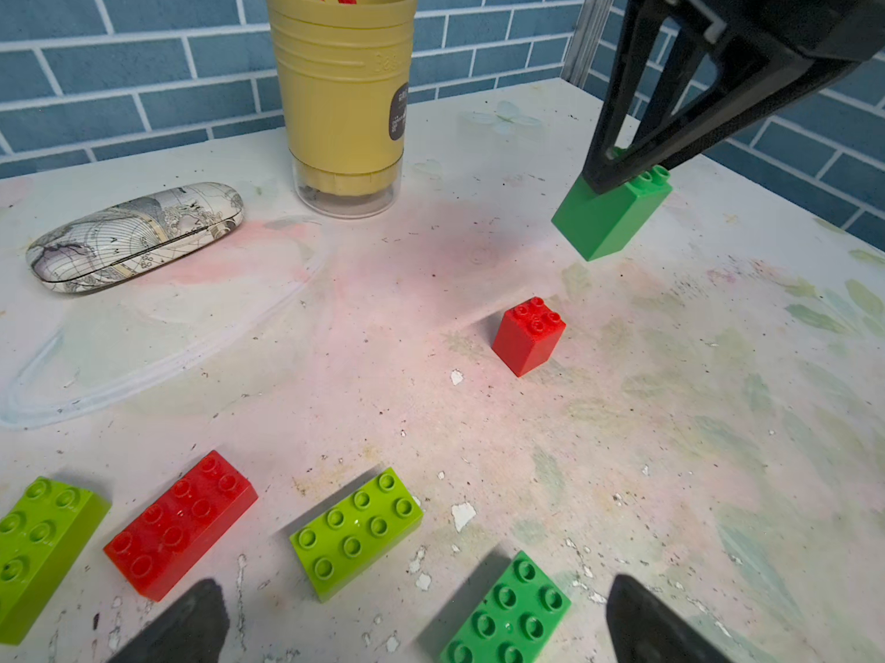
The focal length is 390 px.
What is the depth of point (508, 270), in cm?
36.2
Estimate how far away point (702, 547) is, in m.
0.234
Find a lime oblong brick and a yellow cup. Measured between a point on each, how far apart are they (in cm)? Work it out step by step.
Lime oblong brick: pixel (342, 542), depth ≈ 20.0 cm
Yellow cup: pixel (342, 47), depth ≈ 28.0 cm
Gap across the image ≈ 29.6 cm
Depth gap = 28.0 - 20.0 = 8.0 cm
Straight-line distance = √(gap across the image² + depth gap²) = √(29.6² + 8.0²) = 30.7 cm
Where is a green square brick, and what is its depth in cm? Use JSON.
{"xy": [598, 222], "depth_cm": 19.7}
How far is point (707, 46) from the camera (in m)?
0.134
